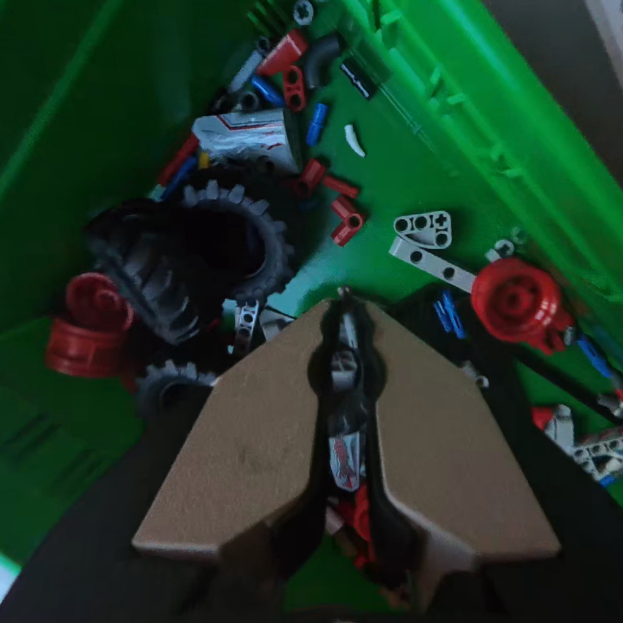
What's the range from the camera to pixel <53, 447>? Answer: 18.8 centimetres
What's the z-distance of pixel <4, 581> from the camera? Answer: 31.1 centimetres
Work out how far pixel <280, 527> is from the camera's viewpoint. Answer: 6.6 centimetres
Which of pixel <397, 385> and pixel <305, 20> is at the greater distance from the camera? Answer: Pixel <305, 20>
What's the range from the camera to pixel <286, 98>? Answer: 17.8 centimetres
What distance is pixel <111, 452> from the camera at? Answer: 20.1 centimetres
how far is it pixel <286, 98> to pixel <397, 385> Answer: 13.2 centimetres
